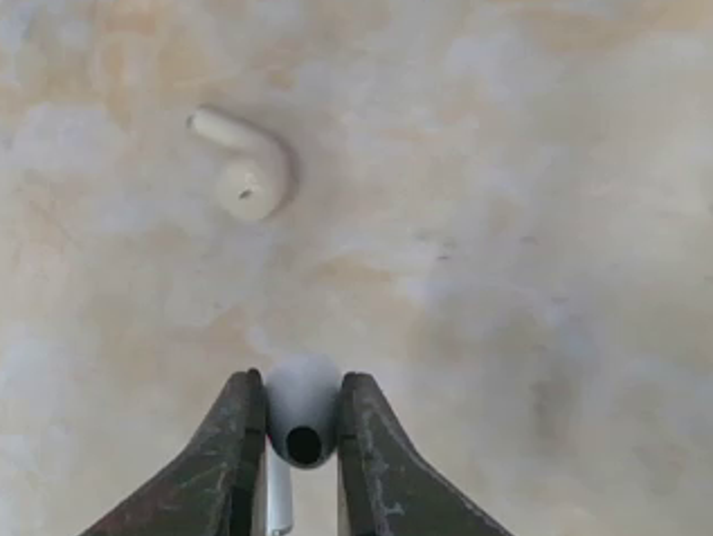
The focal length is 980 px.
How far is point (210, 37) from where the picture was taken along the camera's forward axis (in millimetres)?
229

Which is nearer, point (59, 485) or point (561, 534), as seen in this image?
point (561, 534)

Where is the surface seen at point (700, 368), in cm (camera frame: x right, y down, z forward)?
(6.6, 1.9, 19.0)

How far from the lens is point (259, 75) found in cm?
22.4

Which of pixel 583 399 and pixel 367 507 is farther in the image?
pixel 583 399

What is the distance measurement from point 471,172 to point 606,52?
3.6 centimetres

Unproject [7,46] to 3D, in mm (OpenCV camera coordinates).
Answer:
(-92, -58, 252)

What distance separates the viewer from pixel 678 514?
0.631 feet

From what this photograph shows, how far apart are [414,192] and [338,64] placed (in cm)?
3.4

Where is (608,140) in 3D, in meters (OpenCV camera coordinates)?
(0.050, -0.025, 0.195)

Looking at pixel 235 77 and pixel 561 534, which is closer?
pixel 561 534

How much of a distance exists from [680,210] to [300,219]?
0.082 metres

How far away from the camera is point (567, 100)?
19.8cm

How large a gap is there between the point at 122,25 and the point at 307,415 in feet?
0.479

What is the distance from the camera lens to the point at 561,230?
199 millimetres

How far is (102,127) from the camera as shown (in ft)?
0.792

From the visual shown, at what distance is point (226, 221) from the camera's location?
9.01 inches

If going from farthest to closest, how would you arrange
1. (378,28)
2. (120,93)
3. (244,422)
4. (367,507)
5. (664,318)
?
(120,93)
(378,28)
(664,318)
(244,422)
(367,507)

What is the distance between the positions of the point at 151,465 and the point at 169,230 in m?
0.058

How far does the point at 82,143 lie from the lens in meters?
0.244

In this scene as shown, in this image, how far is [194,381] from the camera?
23.3cm

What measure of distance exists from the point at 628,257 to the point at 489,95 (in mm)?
44

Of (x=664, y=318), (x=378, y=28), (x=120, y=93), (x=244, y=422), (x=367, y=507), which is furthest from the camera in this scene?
(x=120, y=93)
